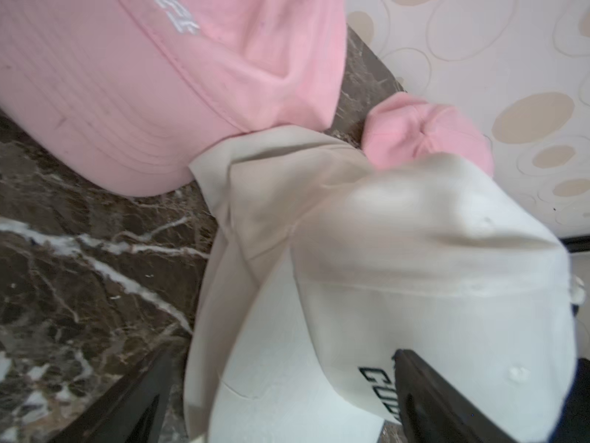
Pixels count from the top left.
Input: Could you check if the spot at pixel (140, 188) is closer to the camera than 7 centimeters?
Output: No
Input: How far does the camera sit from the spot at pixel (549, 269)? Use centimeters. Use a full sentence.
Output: From the lens, the spot at pixel (549, 269) is about 10.8 centimeters away.
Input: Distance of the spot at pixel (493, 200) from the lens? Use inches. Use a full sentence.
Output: Along the camera's viewing axis, the spot at pixel (493, 200) is 4.7 inches out.
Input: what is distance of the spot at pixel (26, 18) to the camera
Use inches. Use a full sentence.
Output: The spot at pixel (26, 18) is at a depth of 4.1 inches.
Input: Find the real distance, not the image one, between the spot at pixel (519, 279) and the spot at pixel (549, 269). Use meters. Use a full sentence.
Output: The spot at pixel (519, 279) and the spot at pixel (549, 269) sit about 0.015 meters from each other.
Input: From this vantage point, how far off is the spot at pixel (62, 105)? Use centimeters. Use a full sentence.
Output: Measured from the camera, the spot at pixel (62, 105) is 10.6 centimeters away.
